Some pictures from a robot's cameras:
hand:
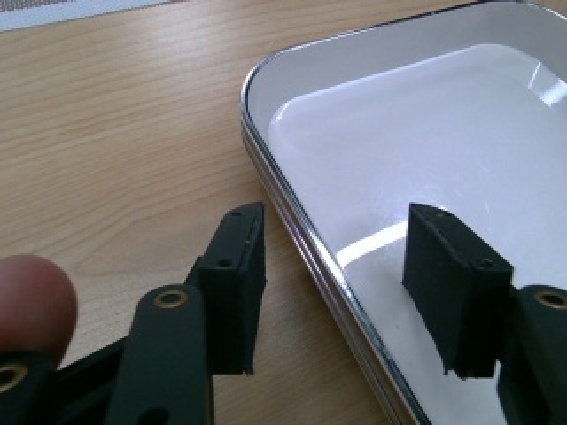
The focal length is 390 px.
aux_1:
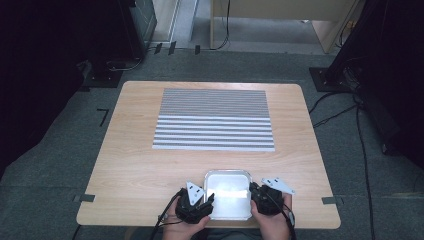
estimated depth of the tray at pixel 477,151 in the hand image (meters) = 0.154
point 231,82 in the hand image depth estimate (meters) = 0.173
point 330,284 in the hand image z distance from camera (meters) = 0.085
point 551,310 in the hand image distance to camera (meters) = 0.059
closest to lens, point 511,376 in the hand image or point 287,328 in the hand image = point 511,376 in the hand image
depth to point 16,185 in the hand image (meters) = 0.141
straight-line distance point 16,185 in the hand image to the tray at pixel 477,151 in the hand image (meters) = 0.176
